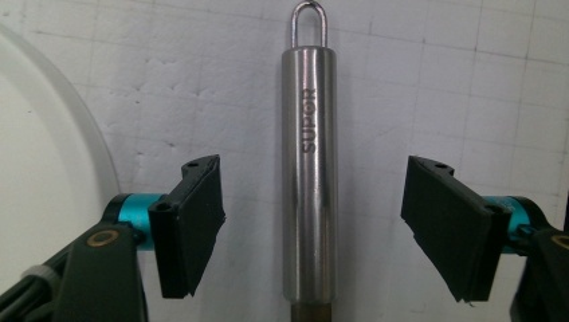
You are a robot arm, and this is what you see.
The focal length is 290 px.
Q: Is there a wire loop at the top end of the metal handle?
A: Yes, there is a wire loop at its top end.
Q: Give me the range from the camera to the steel handle at (x=309, y=175). Use mm. Tell me briefly.
A: The camera is 112mm from the steel handle at (x=309, y=175).
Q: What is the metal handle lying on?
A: The handle is lying on a white surface marked with thin grid lines.
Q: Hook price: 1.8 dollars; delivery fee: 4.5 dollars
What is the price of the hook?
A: 1.8 dollars
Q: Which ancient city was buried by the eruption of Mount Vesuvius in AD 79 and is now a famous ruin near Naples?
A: The city was Pompeii.
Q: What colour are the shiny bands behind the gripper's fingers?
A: Teal blue
